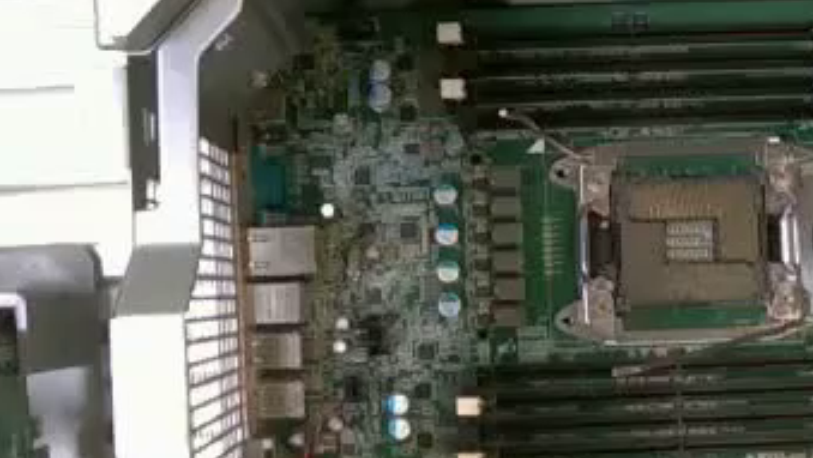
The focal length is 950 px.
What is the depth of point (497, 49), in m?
0.354
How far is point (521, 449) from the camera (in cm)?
35.6
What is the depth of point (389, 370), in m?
0.359
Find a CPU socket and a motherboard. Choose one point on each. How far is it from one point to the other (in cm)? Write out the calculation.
CPU socket: pixel (694, 240), depth ≈ 35.6 cm
Motherboard: pixel (667, 305), depth ≈ 35.7 cm
Offset across the image ≈ 2.6 cm
Depth offset = 35.7 − 35.6 = 0.1 cm
Total distance = √(offset across the image² + depth offset²) = √(2.6² + 0.1²) = 2.6 cm
